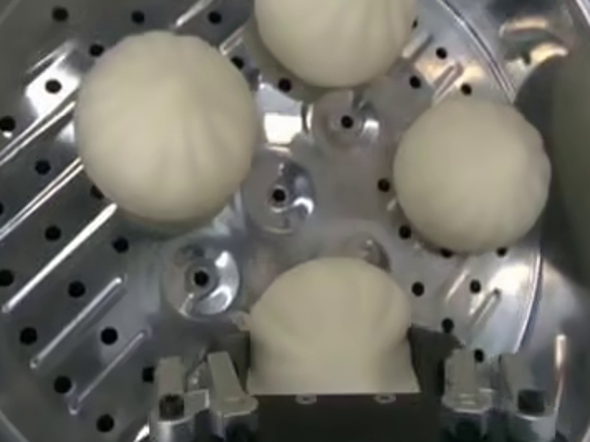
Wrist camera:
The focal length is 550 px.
- the perforated tray at pixel 53,262 observed depth (mm): 224
- the spot at 560,85 vs the spot at 82,100 closest: spot at 82,100
- lens-to-spot at 136,323 distance (mm): 228
- closer one (the spot at 212,186, the spot at 206,317): spot at 212,186
- viewer distance to the spot at 287,219 (mm): 251
